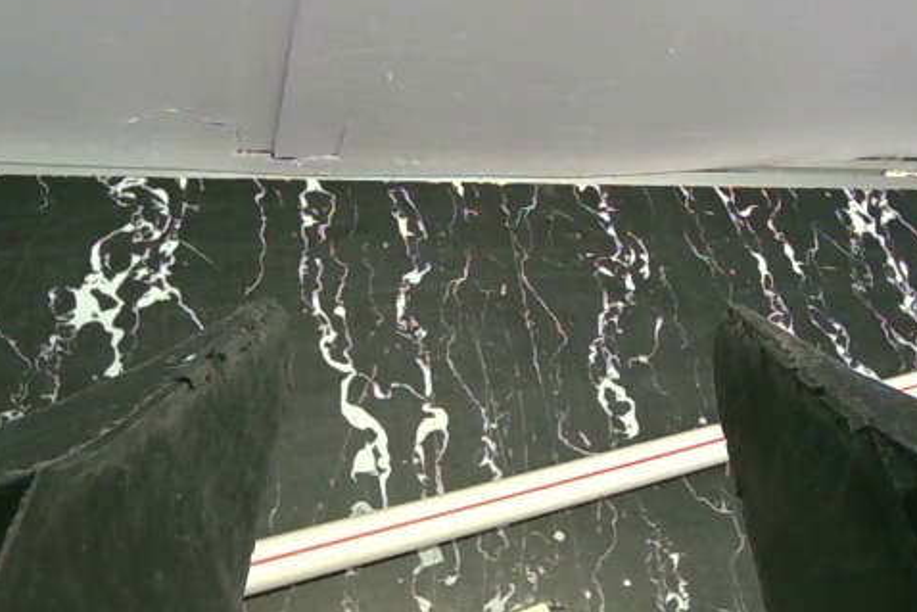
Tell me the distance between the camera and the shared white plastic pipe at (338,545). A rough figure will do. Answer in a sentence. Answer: The camera is 43 centimeters from the shared white plastic pipe at (338,545).
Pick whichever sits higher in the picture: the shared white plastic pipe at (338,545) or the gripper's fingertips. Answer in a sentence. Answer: In the picture, the gripper's fingertips appear higher than the shared white plastic pipe at (338,545).
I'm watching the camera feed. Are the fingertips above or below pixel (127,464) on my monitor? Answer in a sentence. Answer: The fingertips appear above pixel (127,464) in the image.
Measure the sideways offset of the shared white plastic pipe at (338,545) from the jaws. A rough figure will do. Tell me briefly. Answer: 9 centimeters left, approximately.
